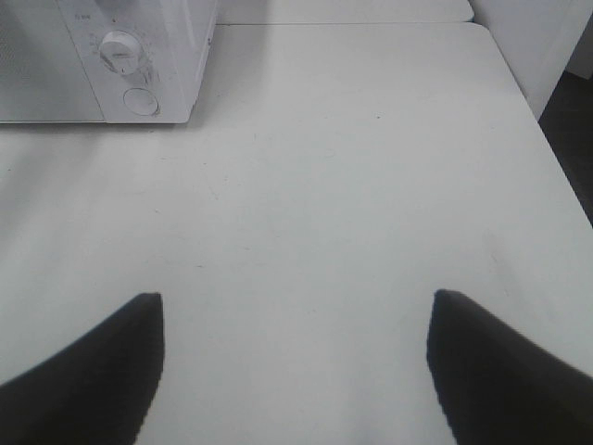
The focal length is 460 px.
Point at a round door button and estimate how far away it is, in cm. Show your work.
Pixel: (141, 101)
Edges: (124, 101), (157, 101)
Size in pixels = 157 − 124 = 33 px
Physical size ≈ 3.5 cm
Distance from the camera = focal length × physical size / size in pixels = 460 × 3.5 / 33 = 48.8 cm
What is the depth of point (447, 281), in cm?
40.3
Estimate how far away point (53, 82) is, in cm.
47.9
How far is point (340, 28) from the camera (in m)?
0.685
